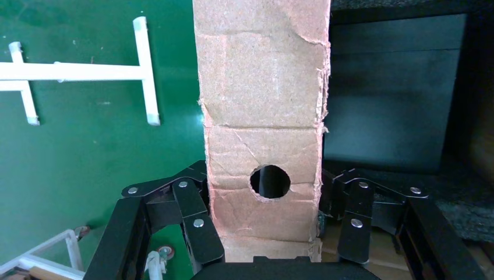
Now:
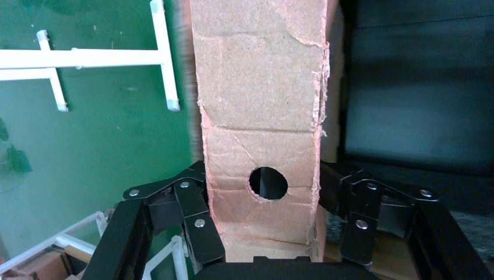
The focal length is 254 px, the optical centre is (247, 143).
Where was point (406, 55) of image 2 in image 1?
[370, 75]
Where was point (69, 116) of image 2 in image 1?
[40, 130]
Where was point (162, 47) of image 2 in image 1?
[144, 63]
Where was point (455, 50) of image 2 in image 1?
[407, 72]
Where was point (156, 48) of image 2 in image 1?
[138, 64]
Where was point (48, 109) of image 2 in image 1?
[16, 123]
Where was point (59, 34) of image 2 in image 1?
[34, 46]
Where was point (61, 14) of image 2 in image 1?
[37, 27]
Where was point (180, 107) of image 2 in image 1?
[161, 121]
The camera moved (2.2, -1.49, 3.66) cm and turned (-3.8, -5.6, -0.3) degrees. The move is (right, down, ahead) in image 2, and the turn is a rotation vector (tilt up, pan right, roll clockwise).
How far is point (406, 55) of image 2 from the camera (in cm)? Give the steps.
In image 1: (370, 75)
Lens distortion: small
Corrected for the turn = (370, 75) rotated by (3.8, 5.6, 0.3) degrees = (406, 53)
Shift in y = 53 − 55 = -2 px, too small to triangulate
Depth ≈ 28.8 cm
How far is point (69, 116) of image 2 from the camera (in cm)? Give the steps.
In image 1: (40, 130)
Lens distortion: small
Corrected for the turn = (40, 130) rotated by (3.8, 5.6, 0.3) degrees = (78, 114)
Shift in x = 78 − 69 = 9 px, too small to triangulate
Depth ≈ 146.3 cm
